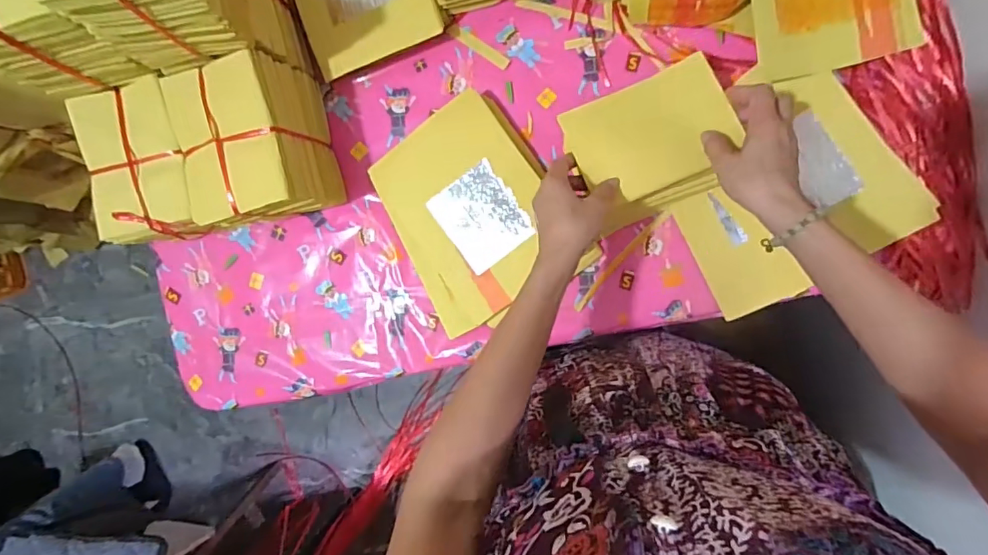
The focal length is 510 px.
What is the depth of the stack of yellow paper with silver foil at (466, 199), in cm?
62.6
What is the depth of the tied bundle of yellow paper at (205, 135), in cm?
62.1
